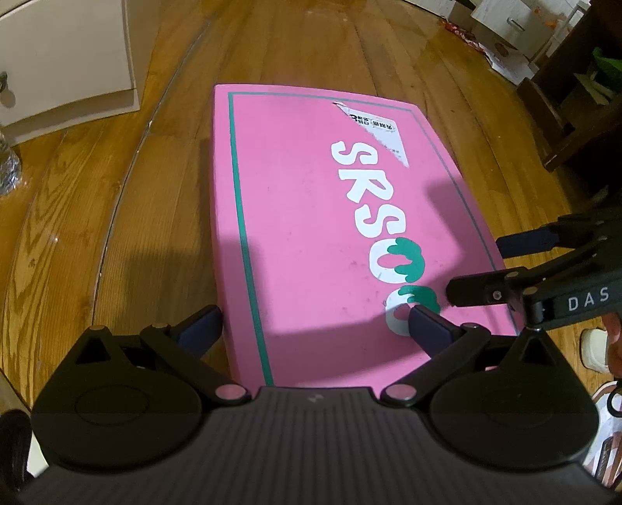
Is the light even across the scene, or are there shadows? The light is uneven, with clear shadows falling across the box and the floor.
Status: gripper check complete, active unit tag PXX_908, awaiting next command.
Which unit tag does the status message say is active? PXX_908
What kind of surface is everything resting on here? It is a shiny wooden floor made of brown planks.
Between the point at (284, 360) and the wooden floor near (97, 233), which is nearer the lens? The point at (284, 360)
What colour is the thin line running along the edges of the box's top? Green
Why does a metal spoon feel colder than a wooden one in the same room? Metal conducts heat away from your hand faster than wood does.
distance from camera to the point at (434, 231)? About 0.179 m
